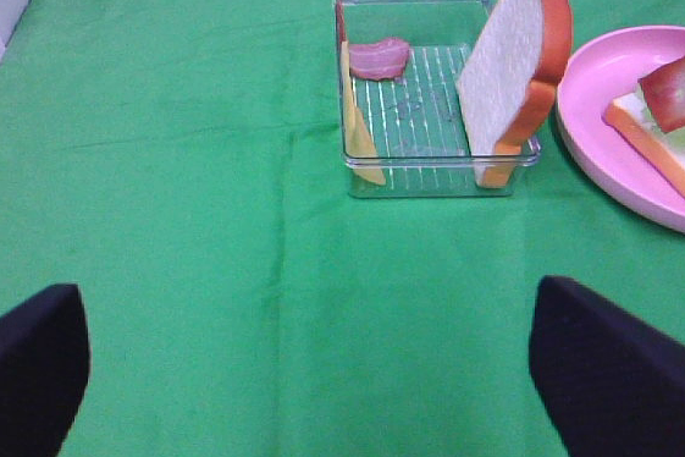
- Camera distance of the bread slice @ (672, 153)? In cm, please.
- 43.0cm
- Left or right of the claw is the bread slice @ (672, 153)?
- right
